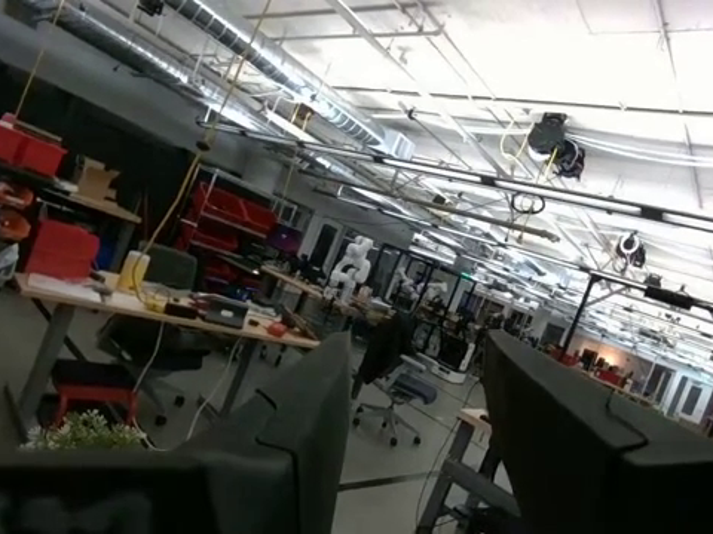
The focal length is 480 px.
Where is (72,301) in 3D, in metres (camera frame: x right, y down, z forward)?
(-1.210, 0.149, 2.059)

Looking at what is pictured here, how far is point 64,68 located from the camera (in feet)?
15.29

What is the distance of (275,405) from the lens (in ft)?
0.23

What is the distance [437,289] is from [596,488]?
5.67 m

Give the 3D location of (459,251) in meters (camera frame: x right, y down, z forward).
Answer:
(1.234, -0.185, 5.694)

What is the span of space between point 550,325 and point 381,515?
10.669 ft

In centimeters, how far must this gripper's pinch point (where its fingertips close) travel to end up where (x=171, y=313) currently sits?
250.8

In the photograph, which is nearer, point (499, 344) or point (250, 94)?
point (499, 344)

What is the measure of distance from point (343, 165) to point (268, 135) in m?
0.95

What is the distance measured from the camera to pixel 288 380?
78mm

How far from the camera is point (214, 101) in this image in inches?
207.24

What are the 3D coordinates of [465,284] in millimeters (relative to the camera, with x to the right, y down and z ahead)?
(1284, 201, 5598)

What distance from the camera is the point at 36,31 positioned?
4.55 metres

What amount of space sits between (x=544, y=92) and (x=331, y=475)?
4452 mm

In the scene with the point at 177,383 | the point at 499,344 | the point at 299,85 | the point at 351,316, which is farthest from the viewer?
the point at 299,85

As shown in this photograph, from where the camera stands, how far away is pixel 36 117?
448.4 cm

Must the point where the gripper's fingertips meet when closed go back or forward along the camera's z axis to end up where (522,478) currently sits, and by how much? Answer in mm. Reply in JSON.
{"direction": "back", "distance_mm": 26}

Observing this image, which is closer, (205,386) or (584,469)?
(584,469)

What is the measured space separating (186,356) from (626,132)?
153.85 inches

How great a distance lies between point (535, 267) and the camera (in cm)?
542.4

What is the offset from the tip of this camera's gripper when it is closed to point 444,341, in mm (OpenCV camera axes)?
(1012, 849, 5409)

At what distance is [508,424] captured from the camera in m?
0.09

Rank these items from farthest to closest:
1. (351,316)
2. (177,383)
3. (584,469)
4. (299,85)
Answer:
(299,85), (351,316), (177,383), (584,469)

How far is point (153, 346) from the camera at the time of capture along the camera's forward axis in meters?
2.80

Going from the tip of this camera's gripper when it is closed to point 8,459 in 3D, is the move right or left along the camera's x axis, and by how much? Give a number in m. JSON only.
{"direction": "left", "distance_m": 0.038}

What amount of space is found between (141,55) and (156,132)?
29.56 inches
